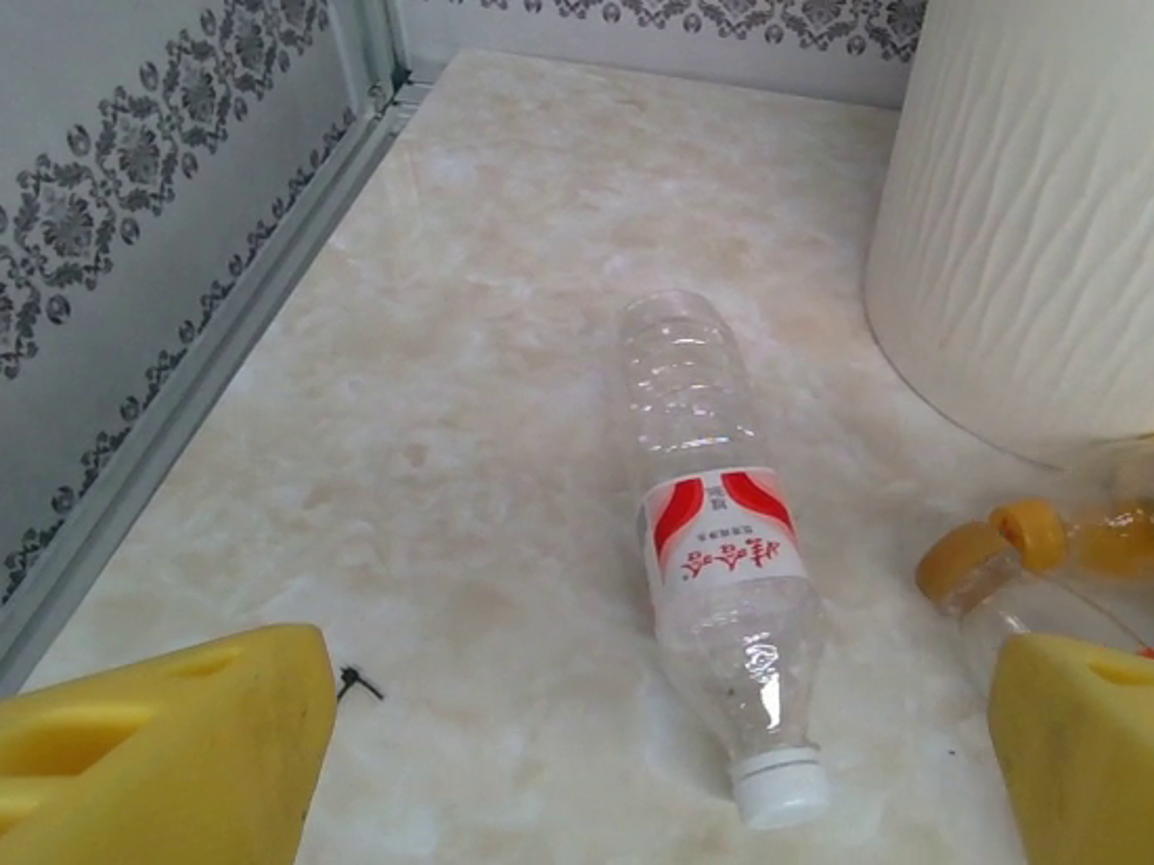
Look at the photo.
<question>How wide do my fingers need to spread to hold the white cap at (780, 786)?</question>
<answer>3.2 cm</answer>
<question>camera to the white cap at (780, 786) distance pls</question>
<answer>26.9 cm</answer>
